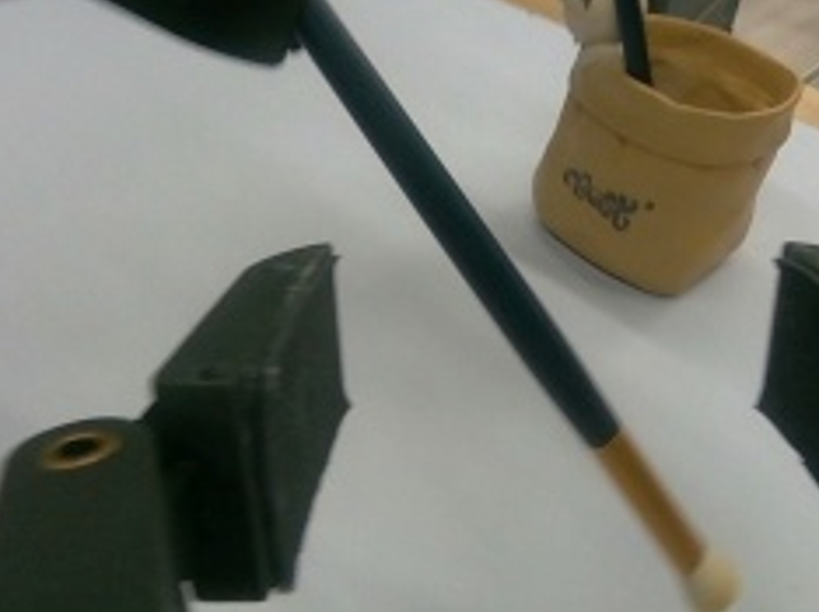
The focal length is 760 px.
Tell me the distance from the viewpoint to the pen pot. In cm, please. Leave out the unit. 24.8
I need the width of the pen pot. In cm, please. Leave out the unit. 7.5
